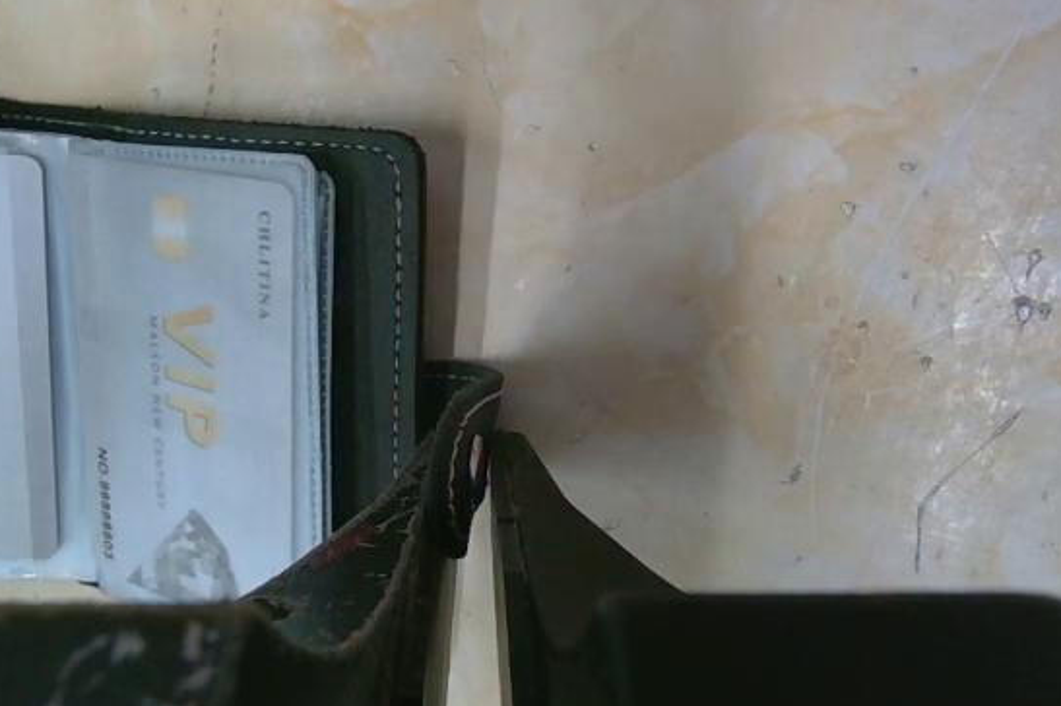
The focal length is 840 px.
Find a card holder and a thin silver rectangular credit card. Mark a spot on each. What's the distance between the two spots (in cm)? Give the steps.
Card holder: at (37, 256), depth ≈ 15.7 cm
Thin silver rectangular credit card: at (192, 220), depth ≈ 14.5 cm
Offset in the image plane ≈ 3.4 cm
Depth offset = 15.7 - 14.5 = 1.2 cm
Straight-line distance = √(offset in the image plane² + depth offset²) = √(3.4² + 1.2²) = 3.6 cm
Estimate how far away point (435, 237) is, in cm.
14.9
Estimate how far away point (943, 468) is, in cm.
13.2
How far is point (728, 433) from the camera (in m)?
0.141
